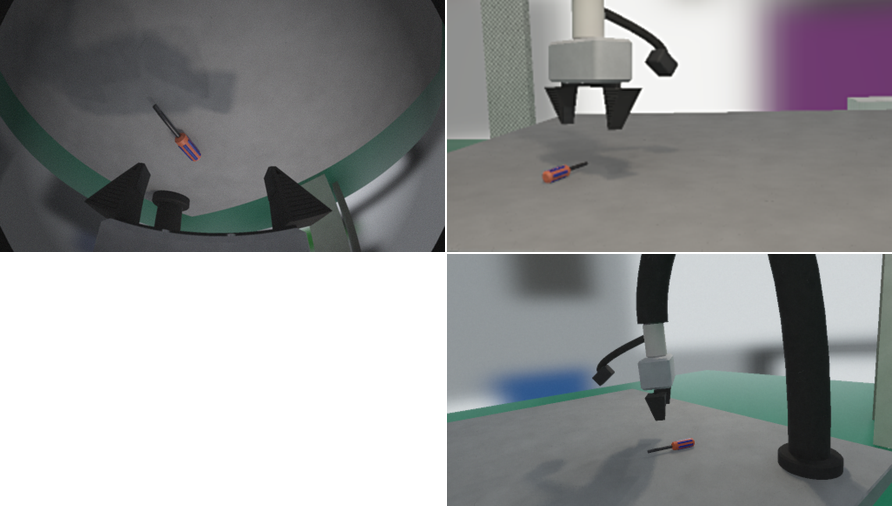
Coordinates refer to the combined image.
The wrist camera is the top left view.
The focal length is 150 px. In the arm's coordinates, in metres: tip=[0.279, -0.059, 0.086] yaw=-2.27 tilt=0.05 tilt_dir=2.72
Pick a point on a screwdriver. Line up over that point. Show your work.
Screwdriver: at (181, 138)
Spot straight below the gripper: (208, 120)
Error right in the picture ≈ -0.032 m
Error up in the picture ≈ -0.015 m
Picture right, in the arm's axes = (cos(yaw), sin(yaw)) = (cos(-2.27), sin(-2.27)) = (-0.644, -0.765)
Picture up, in the arm's axes = (-sin(yaw), cos(yaw)) = (0.765, -0.644)
Move = error right * picture right + error up * picture up = -0.032 * (-0.644, -0.765) + (-0.015) * (0.765, -0.644) = (0.009, 0.034) m
New position = tip + move = (0.279, -0.059) + (0.009, 0.034) = (0.288, -0.025) m
Distance to move = sqrt(0.009^2 + 0.034^2) = 0.035 m
Lined up already (within 0.02 m)? 0.035 >= 0.02, so no
